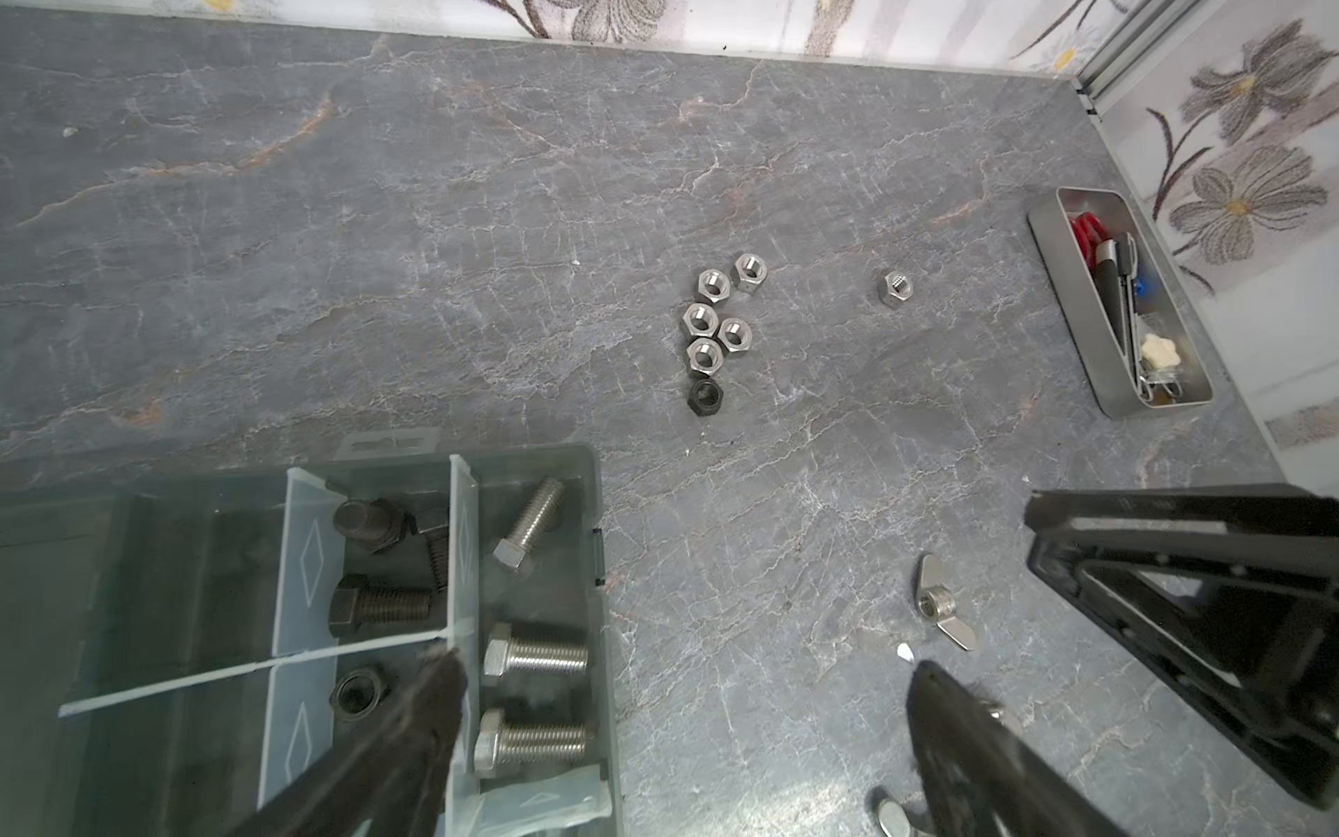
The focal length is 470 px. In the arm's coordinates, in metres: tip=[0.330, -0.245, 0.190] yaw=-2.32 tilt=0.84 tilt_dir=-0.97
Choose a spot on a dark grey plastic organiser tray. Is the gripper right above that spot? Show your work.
Dark grey plastic organiser tray: pixel (598, 580)
Spot straight below the gripper: (612, 631)
Gap right in the picture ~ -0.008 m
Gap up in the picture ~ 0.022 m
Picture right, in the arm's axes = (cos(yaw), sin(yaw)) = (cos(-2.32), sin(-2.32)) = (-0.681, -0.732)
Picture up, in the arm's axes = (-sin(yaw), cos(yaw)) = (0.732, -0.681)
Move = gap right * picture right + gap up * picture up = -0.008 * (-0.681, -0.732) + 0.022 * (0.732, -0.681) = (0.022, -0.009) m
Goal = tip + move = (0.330, -0.245) + (0.022, -0.009) = (0.352, -0.254) m
Length of the move = sqrt(0.022**2 + (-0.009)**2) = 0.024 m
Lined up (within 0.02 m)? 0.024 >= 0.02, so no
